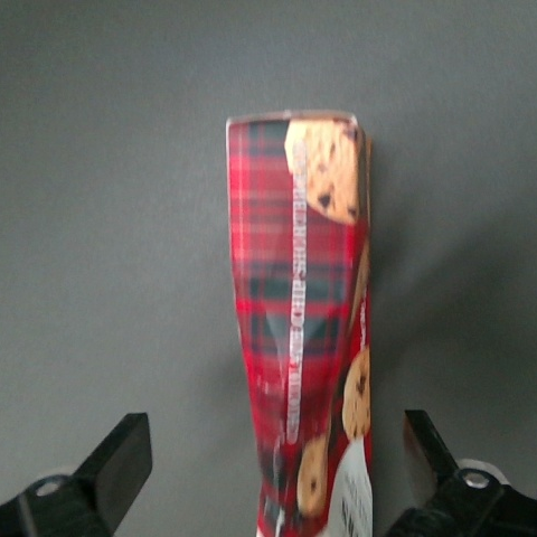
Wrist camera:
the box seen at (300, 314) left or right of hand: right
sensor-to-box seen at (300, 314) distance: 6 inches
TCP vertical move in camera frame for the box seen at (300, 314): up
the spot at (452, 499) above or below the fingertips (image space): below
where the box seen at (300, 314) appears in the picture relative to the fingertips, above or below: above
